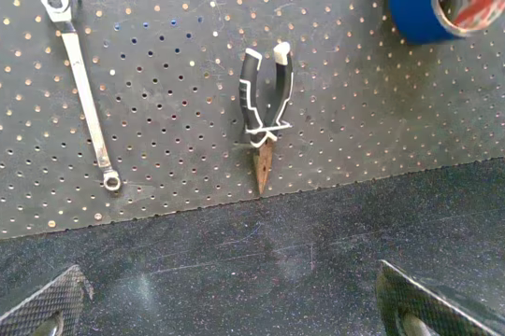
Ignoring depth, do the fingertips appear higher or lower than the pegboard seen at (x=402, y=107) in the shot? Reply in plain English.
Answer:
In the shot, the fingertips appear lower than the pegboard seen at (x=402, y=107).
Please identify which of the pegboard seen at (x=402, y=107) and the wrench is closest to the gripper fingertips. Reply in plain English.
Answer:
Weighing the pegboard against the wrench, the one closer to the hand is the wrench.
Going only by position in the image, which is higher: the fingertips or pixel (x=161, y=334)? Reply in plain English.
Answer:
In the image, the fingertips appear higher than pixel (x=161, y=334).
